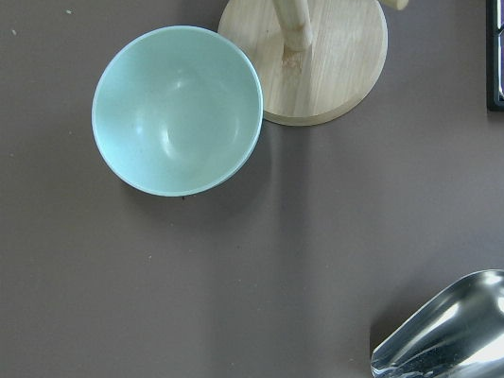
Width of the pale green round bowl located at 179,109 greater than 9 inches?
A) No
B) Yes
A)

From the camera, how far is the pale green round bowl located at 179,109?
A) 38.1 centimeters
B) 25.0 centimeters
A)

